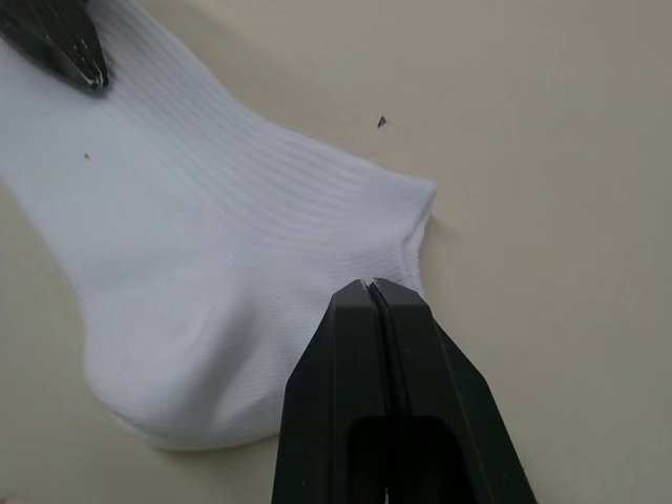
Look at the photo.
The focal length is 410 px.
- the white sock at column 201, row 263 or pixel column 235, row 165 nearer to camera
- The white sock at column 201, row 263
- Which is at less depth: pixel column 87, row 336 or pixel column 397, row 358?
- Pixel column 397, row 358
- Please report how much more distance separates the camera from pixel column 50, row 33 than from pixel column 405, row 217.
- 24 mm
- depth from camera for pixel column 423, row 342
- 67 mm
